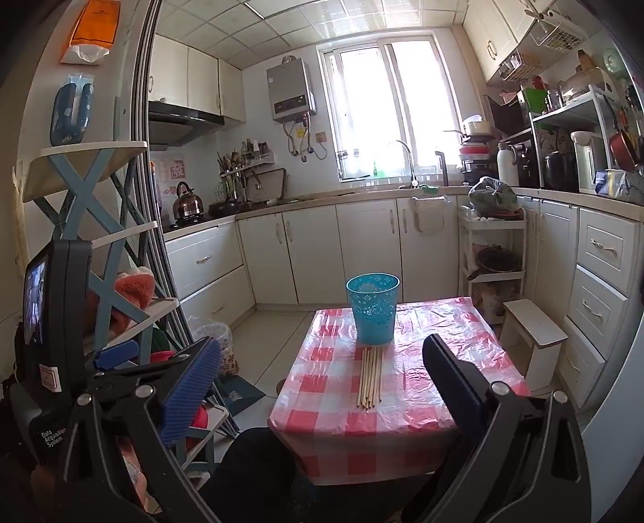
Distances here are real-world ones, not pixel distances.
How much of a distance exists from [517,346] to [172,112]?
2357mm

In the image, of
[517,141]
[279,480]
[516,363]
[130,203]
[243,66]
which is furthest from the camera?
[243,66]

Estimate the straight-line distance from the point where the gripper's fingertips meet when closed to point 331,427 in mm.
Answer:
352

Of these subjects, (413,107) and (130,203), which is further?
(413,107)

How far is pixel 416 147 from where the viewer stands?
1.745 metres

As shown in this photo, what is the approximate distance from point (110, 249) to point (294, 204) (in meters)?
1.325

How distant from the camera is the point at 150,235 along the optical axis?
0.569 metres

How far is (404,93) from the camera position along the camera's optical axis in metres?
1.612

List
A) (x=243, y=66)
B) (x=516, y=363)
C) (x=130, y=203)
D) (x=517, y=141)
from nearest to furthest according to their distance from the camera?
(x=130, y=203), (x=516, y=363), (x=517, y=141), (x=243, y=66)

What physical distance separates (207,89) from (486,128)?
2125mm

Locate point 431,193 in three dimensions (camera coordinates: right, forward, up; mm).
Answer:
(623, 1272, 433)

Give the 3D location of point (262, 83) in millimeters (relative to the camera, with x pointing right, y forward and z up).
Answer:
(-563, 1807, 1761)

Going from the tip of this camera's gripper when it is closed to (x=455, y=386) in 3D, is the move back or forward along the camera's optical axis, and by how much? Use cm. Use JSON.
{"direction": "back", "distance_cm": 4.6}

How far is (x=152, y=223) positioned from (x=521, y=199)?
1542 millimetres

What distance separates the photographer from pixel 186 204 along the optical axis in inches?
60.07

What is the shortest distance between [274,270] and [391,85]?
183.3 centimetres

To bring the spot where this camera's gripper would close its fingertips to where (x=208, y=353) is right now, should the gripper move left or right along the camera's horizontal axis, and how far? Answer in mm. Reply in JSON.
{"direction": "left", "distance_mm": 50}

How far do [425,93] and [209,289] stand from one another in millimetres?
2253

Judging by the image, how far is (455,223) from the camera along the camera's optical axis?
1288mm

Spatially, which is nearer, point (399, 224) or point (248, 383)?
point (248, 383)

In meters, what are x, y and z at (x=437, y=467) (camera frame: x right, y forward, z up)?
(0.227, 0.331, -0.391)

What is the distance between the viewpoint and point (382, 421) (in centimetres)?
37.2

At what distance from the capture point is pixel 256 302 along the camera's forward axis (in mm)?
1910

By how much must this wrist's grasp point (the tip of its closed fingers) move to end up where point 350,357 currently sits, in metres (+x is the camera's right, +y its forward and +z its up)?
(0.069, 0.452, -0.180)

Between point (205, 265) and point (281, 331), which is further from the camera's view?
point (281, 331)

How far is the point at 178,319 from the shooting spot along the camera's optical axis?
658mm

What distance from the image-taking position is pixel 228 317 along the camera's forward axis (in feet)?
5.224
